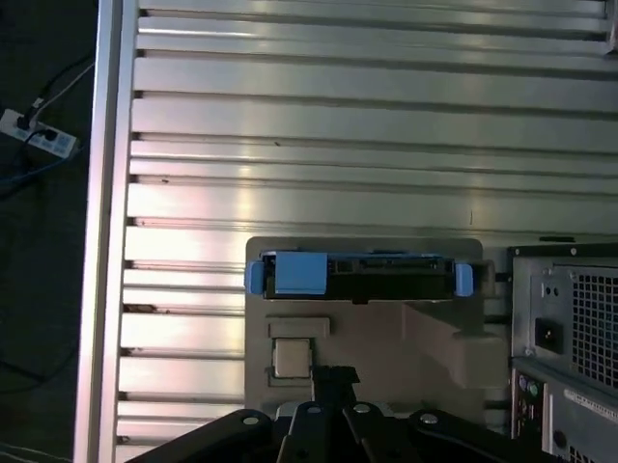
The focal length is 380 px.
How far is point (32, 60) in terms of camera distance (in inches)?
46.67

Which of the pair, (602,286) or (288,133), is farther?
(288,133)

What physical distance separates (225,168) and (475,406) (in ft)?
1.044

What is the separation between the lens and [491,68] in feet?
1.201

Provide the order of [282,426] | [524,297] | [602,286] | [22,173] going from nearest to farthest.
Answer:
[282,426]
[602,286]
[524,297]
[22,173]

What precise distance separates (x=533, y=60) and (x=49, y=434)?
4.935 feet

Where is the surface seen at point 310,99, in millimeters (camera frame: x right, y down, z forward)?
(3, -131, 363)

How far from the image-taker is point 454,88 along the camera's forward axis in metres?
0.364

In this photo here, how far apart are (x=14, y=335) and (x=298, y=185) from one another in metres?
1.244

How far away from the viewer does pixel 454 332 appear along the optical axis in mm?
225

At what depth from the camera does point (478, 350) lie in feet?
0.685

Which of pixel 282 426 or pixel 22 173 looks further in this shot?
pixel 22 173

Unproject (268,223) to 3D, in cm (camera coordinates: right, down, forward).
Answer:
(-3.6, -1.3, 35.6)

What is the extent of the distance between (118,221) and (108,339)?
0.108 metres

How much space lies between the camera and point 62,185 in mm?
1174

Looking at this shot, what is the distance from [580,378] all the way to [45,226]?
4.432 feet

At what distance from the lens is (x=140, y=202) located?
35.4 cm

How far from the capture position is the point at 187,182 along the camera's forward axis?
0.359 metres

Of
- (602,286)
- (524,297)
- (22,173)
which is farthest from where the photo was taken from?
(22,173)

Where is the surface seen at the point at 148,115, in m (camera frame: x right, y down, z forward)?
(-0.150, -0.115, 0.358)

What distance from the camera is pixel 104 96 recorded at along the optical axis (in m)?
0.354

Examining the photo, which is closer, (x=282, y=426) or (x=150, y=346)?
(x=282, y=426)

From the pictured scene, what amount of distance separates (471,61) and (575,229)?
18.9 centimetres
